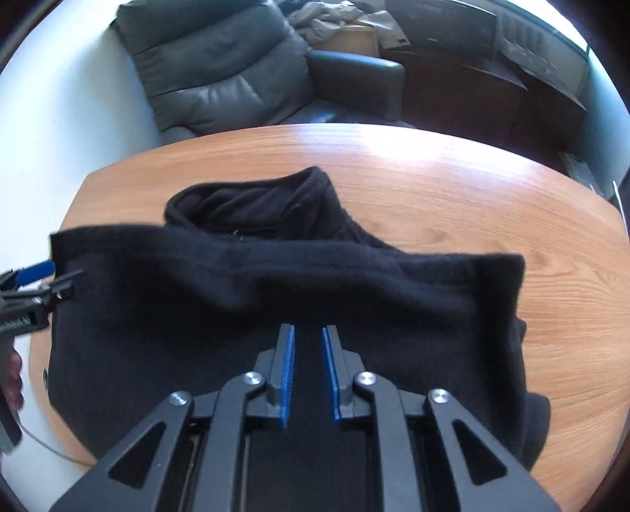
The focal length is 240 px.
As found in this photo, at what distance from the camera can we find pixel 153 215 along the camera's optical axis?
0.30m

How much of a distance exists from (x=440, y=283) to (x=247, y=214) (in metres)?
0.20

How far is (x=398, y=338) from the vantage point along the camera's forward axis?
183mm

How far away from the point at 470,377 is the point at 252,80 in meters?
1.07

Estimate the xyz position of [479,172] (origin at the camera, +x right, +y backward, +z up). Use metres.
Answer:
(0.209, -0.220, 0.115)

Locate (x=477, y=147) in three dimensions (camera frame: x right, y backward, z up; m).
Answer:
(0.231, -0.236, 0.162)

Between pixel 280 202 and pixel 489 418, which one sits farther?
pixel 280 202

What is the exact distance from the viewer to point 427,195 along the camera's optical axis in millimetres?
221

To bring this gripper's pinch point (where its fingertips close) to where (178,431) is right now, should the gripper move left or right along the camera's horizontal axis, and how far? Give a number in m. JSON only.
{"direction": "left", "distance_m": 0.038}

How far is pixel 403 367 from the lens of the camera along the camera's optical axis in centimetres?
17.3

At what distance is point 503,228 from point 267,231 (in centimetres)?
25.4

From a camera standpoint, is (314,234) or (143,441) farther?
(314,234)

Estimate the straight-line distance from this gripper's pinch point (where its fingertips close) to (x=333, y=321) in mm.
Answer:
66

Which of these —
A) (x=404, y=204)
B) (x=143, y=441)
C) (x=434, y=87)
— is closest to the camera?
(x=143, y=441)

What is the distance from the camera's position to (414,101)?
953 millimetres

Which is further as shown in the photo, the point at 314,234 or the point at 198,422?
the point at 314,234

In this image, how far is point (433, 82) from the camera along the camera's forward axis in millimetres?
818

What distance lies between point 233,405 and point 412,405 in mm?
59

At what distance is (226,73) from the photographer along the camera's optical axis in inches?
25.86

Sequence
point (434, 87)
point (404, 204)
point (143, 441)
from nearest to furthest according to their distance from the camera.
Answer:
point (143, 441) < point (404, 204) < point (434, 87)

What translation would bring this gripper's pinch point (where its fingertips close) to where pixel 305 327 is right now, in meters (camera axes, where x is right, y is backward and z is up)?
(-0.002, -0.067, -0.013)

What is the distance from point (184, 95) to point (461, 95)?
1329 millimetres

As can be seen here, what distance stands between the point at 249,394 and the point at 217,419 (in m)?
0.02

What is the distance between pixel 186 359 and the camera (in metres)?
0.20

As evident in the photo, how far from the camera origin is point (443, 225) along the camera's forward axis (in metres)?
0.21

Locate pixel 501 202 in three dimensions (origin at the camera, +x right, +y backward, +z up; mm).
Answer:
(222, -202, 75)

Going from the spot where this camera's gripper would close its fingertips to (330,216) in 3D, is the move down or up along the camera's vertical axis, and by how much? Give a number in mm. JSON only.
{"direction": "up", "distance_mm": 85}
